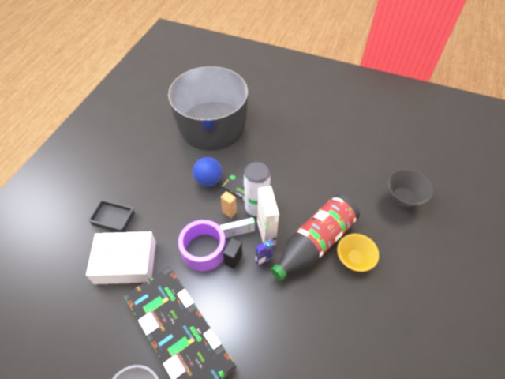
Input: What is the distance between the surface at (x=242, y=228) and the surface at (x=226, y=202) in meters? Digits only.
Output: 0.064
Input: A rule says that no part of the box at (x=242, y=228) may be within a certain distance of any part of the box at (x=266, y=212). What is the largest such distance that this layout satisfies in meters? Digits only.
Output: 0.011
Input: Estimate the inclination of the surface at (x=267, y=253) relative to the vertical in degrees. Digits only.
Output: 0
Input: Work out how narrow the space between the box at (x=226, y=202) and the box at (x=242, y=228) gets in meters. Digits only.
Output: 0.033
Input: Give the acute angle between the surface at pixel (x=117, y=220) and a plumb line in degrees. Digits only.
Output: 90
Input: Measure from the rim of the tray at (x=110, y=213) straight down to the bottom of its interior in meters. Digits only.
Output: 0.014
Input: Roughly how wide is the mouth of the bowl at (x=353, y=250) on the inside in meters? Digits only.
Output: 0.074
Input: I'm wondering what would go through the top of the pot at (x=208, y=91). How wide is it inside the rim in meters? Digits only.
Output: 0.185
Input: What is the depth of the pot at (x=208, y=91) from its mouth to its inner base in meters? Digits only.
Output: 0.110
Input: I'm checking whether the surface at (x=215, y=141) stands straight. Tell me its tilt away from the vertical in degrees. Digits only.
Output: 7
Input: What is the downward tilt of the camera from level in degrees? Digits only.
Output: 55
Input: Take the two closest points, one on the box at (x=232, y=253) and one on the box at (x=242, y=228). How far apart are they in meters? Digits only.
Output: 0.032
